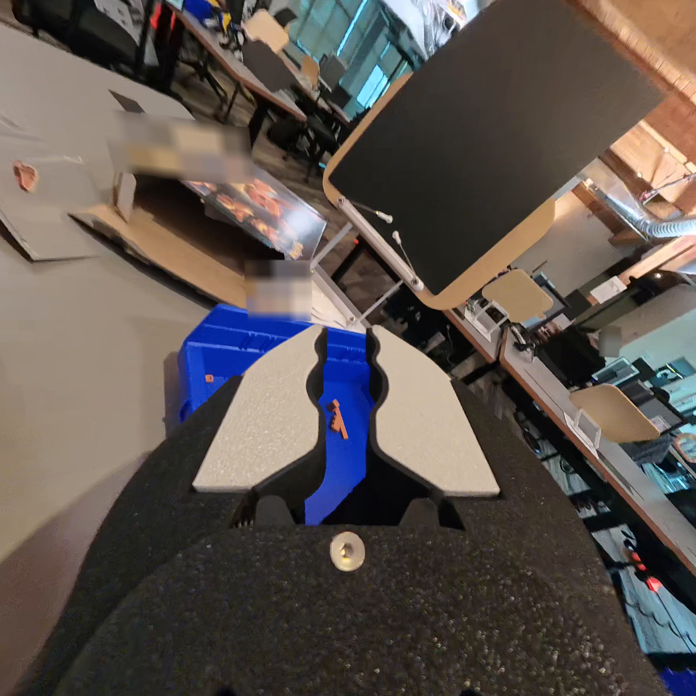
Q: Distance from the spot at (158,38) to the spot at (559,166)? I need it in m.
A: I'd say 3.243 m.
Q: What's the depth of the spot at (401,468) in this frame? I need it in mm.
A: 68 mm, roughly.
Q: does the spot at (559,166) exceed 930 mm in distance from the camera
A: No
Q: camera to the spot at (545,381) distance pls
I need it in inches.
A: Around 70.5 in.
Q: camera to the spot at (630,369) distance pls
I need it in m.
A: 2.799 m.
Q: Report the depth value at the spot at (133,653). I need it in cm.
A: Close to 3.9 cm.
